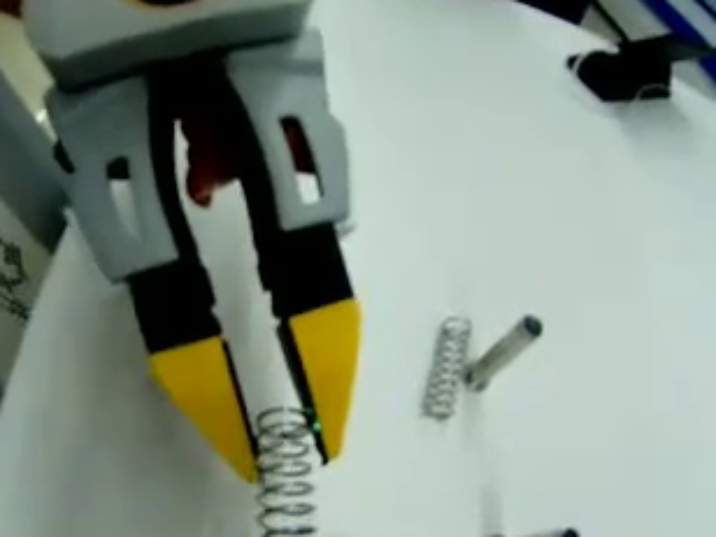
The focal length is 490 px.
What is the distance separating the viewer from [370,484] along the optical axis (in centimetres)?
20.0

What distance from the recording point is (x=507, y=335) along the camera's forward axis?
0.208 m

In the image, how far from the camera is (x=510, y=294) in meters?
0.282

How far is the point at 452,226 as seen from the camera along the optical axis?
301 millimetres

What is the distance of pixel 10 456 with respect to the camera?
0.162 m

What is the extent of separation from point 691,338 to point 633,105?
0.330m

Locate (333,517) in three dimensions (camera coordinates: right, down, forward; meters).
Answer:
(-0.008, 0.105, 0.188)

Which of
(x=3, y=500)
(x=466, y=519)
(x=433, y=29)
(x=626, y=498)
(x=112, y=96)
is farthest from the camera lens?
(x=433, y=29)

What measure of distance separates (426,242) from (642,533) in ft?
0.712

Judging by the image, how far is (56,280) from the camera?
21.6 cm

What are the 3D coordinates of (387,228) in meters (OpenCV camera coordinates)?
(0.017, -0.023, 0.286)

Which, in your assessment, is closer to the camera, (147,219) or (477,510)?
(147,219)

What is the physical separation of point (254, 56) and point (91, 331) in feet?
0.503

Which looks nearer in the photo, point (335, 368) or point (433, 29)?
point (335, 368)

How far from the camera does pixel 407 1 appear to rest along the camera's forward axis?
497 millimetres

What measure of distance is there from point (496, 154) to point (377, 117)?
3.69 inches

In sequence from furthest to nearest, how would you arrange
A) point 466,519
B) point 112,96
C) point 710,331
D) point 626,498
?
point 710,331 > point 626,498 > point 466,519 > point 112,96

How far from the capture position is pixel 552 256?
1.017 ft

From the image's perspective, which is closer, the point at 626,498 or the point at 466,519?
the point at 466,519

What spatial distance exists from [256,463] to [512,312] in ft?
0.626

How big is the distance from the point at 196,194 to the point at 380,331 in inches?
4.69

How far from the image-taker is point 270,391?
0.701ft

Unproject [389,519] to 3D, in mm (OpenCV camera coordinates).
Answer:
(16, 109, 193)
